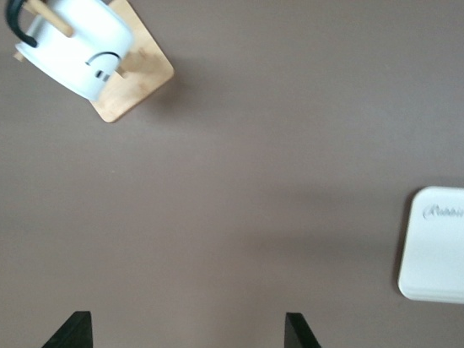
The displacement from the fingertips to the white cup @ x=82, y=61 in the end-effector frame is 119 mm left, 194 mm up and 184 mm forward.
